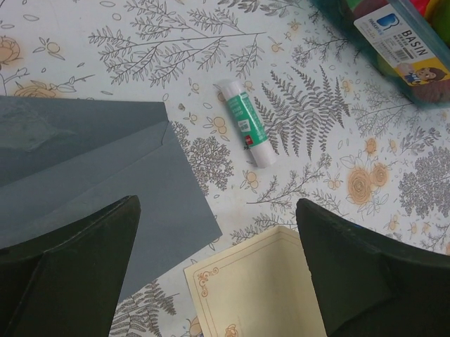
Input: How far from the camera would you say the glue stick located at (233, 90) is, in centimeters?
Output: 24.1 cm
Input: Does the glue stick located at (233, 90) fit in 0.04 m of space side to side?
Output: yes
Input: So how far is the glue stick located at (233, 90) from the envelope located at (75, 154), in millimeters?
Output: 137 mm
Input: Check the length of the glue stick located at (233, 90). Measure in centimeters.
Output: 8.3 cm
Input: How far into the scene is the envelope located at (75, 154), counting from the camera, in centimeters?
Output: 19.7 cm
